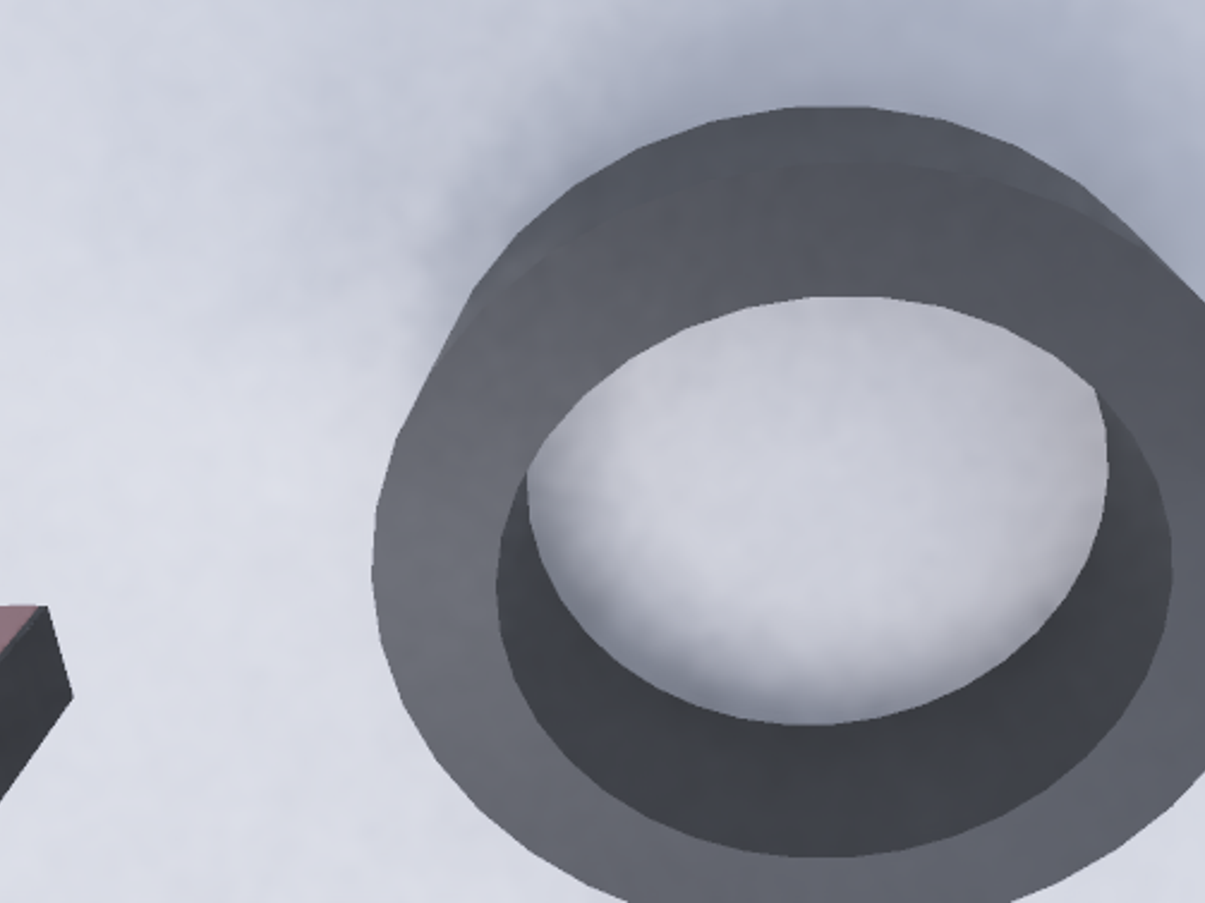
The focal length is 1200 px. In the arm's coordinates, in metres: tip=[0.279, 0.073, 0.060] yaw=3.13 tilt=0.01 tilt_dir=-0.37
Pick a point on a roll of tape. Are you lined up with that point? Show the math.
Roll of tape: pixel (909, 777)
Where the gripper would land: (680, 403)
Gap right in the image ≈ 0.030 m
Gap up in the image ≈ -0.050 m
Image right, in the arm's axes = (cos(yaw), sin(yaw)) = (cos(3.13), sin(3.13)) = (-1.000, 0.012)
Image up, in the arm's axes = (-sin(yaw), cos(yaw)) = (-0.012, -1.000)
Move = gap right × image right + gap up × image up = 0.030 × (-1.000, 0.012) + (-0.050) × (-0.012, -1.000) = (-0.029, 0.050) m
New position = tip + move = (0.279, 0.073) + (-0.029, 0.050) = (0.250, 0.123) m
Length of the move = √((-0.029)² + 0.050²) = 0.058 m
Lined up (within 0.02 m)? 0.058 ≥ 0.02, so no
